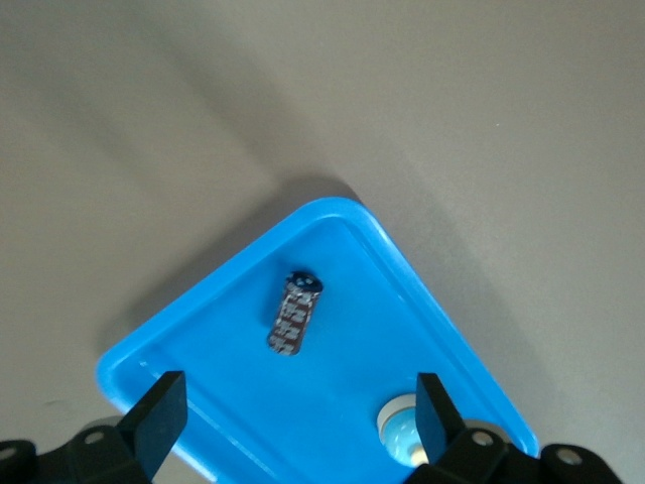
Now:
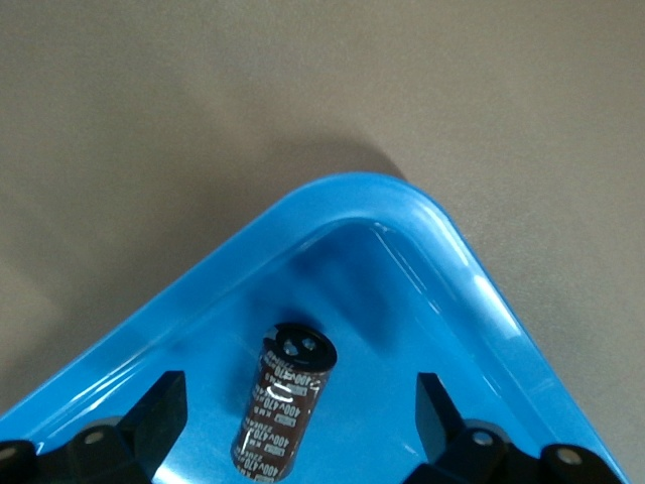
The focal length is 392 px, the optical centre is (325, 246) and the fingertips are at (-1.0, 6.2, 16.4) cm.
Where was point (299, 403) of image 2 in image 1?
[305, 309]
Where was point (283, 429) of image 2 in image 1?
[297, 323]
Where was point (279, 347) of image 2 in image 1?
[294, 281]
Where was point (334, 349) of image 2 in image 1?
[322, 283]
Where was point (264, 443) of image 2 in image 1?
[286, 332]
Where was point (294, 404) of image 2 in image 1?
[303, 310]
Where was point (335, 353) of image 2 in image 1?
[322, 285]
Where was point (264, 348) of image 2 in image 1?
[286, 282]
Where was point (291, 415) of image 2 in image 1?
[301, 316]
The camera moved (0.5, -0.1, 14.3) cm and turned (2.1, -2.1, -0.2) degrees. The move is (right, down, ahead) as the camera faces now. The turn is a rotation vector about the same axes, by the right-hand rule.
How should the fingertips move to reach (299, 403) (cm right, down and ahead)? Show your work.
Match in image 1: (305, 309)
Lens distortion: small
Without the rotation = (305, 309) rotated by (-2.1, 2.1, 0.2) degrees = (319, 324)
Shift in y = 324 - 403 = -79 px
Pixels from centre = 324 - 246 = 78 px
Depth = (focal length * move down - pixels from centre * move ahead) / shift = (392 * (-0.1) - 78 * 14.3) / (-79) = (-39.2 - 1115.4) / (-79) = -1154.6 / (-79) = 14.6 cm
Right of the camera = (x - centre x) * depth / focal length = (299 - 325) * 14.6 / 392 = -1.0 cm
Down from the camera = (y - centre y) * depth / focal length = (403 - 246) * 14.6 / 392 = 5.8 cm
From the fingertips = (right, down, depth) - fingertips = (-1.0, 5.8, 14.6) - (-1.0, 6.2, 16.4) = (0.0, -0.4, -1.8) cm
Would closing now pinch that exact spot? yes
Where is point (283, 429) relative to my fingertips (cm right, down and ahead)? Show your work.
Match in image 1: (297, 323)
Lens distortion: small
Without the rotation = (297, 323) rotated by (-2.1, 2.1, 0.2) degrees = (311, 338)
Shift in y = 338 - 429 = -91 px
Pixels from centre = 338 - 246 = 92 px
Depth = (focal length * move down - pixels from centre * move ahead) / shift = (392 * (-0.1) - 92 * 14.3) / (-91) = (-39.2 - 1315.6) / (-91) = -1354.8 / (-91) = 14.9 cm
Right of the camera = (x - centre x) * depth / focal length = (283 - 325) * 14.9 / 392 = -1.6 cm
Down from the camera = (y - centre y) * depth / focal length = (429 - 246) * 14.9 / 392 = 7.0 cm
From the fingertips = (right, down, depth) - fingertips = (-1.6, 7.0, 14.9) - (-1.0, 6.2, 16.4) = (-0.6, 0.8, -1.5) cm
Would closing now pinch that exact spot? yes
